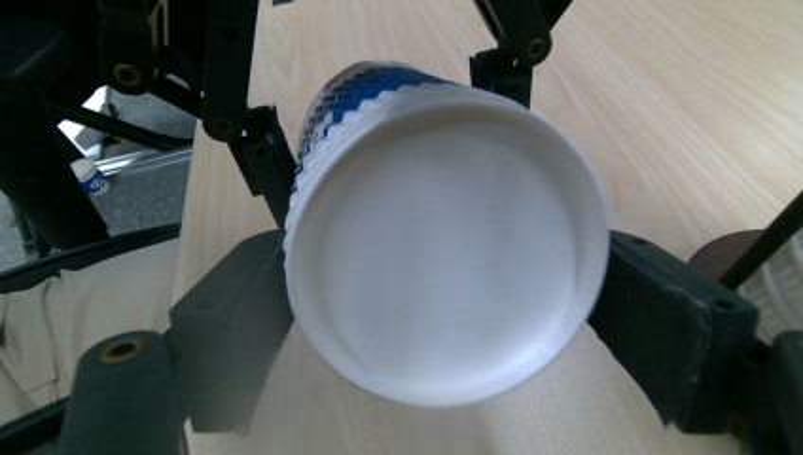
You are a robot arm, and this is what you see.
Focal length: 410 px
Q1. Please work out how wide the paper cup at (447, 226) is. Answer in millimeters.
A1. around 54 mm

